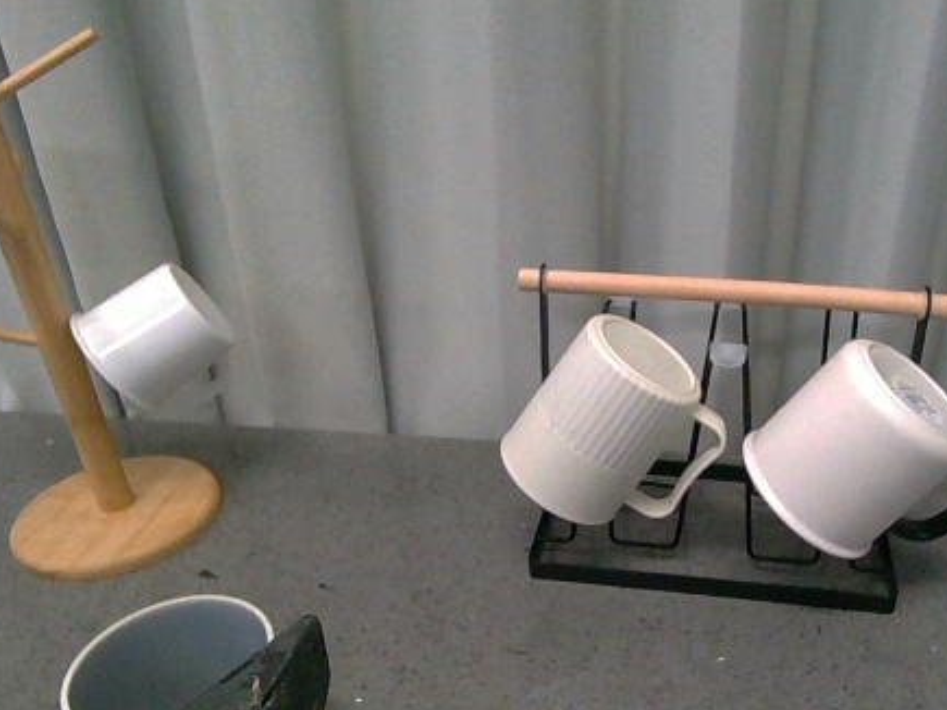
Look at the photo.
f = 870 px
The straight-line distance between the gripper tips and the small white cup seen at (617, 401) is 36 cm.
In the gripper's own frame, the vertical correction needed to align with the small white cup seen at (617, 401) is 14 cm down.
